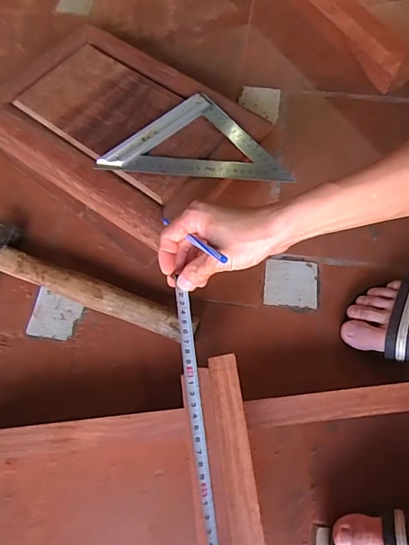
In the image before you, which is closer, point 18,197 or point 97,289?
point 97,289

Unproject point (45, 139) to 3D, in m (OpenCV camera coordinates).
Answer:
(-0.220, -0.186, 0.559)

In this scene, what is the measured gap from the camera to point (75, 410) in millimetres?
495

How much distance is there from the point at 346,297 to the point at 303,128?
0.281 metres

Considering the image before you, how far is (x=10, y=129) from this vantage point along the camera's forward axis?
1.900 ft

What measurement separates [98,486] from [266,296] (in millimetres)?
294

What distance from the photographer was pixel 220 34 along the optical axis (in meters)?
0.705

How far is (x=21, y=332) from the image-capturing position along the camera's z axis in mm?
543

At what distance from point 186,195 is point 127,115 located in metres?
0.155

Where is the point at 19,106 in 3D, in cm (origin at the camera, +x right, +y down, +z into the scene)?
(-26.9, -24.4, 58.6)

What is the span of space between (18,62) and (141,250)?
444 mm

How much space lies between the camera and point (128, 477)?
18.66 inches

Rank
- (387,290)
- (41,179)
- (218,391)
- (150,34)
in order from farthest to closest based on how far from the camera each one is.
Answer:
(150,34) > (41,179) > (387,290) > (218,391)

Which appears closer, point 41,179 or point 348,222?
point 348,222

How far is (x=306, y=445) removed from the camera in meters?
0.465

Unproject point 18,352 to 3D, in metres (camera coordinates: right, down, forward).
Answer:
(-0.236, 0.101, 0.533)

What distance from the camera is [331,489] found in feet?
1.488

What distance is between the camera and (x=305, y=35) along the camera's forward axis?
2.187ft

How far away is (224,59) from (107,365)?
1.798ft

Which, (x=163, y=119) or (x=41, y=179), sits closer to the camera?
(x=163, y=119)

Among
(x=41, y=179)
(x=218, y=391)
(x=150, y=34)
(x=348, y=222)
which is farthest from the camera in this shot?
(x=150, y=34)

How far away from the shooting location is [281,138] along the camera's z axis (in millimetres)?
612

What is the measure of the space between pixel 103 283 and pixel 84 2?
0.579 m
